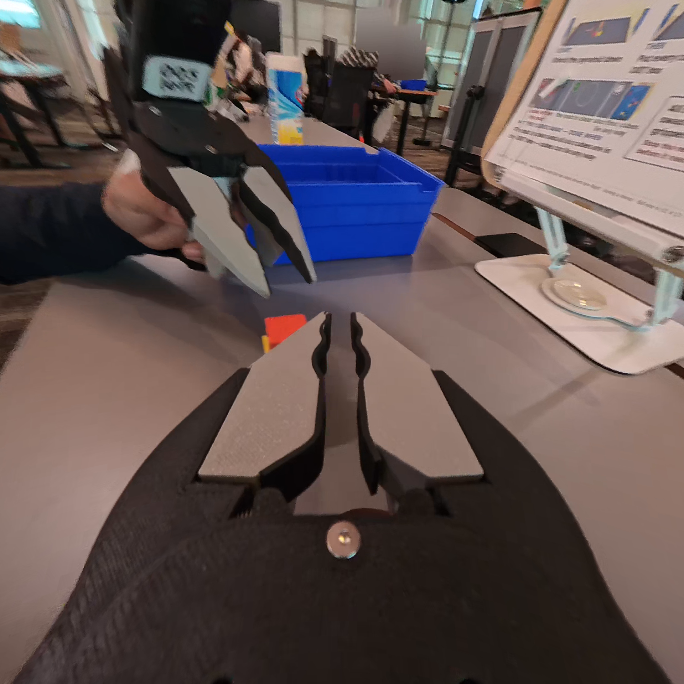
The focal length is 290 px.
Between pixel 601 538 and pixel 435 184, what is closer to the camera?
pixel 601 538

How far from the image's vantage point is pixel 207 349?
10.40 inches

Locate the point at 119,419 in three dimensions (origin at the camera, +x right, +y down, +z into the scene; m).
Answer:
(-0.161, 0.056, 0.207)

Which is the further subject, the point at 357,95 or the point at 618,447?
the point at 357,95

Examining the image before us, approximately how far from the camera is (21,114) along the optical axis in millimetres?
3050

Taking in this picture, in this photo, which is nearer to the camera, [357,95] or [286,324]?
[286,324]

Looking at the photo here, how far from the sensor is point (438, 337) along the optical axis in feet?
0.987

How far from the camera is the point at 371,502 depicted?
0.180m

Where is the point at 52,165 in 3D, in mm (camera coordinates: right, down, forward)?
(-2960, -1803, 2931)

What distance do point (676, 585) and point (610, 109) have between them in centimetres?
34.7

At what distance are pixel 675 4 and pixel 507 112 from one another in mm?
139

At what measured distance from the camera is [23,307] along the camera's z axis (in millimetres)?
1406

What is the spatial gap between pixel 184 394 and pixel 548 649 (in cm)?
24.2

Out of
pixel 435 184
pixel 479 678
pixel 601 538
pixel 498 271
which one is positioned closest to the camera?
pixel 479 678

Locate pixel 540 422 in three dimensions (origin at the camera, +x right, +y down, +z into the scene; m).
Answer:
(0.162, 0.065, 0.234)

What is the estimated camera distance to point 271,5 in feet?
15.483

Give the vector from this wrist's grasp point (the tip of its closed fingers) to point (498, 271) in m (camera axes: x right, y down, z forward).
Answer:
(0.224, -0.086, 0.257)

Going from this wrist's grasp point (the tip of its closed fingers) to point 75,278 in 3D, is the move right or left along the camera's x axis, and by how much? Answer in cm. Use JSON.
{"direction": "left", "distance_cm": 30.5}

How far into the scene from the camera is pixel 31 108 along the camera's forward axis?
10.549 feet

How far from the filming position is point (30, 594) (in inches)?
5.44

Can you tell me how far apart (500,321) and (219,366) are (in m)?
0.304

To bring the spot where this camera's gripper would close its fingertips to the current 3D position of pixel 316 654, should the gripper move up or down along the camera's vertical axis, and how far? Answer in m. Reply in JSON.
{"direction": "down", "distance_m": 0.056}

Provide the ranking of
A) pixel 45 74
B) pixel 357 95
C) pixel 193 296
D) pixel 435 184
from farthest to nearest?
pixel 45 74, pixel 357 95, pixel 435 184, pixel 193 296

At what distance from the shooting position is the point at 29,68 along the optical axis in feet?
9.051

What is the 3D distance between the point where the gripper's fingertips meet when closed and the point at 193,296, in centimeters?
23.8

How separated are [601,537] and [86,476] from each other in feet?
1.048

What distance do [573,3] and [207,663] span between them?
1.607 ft
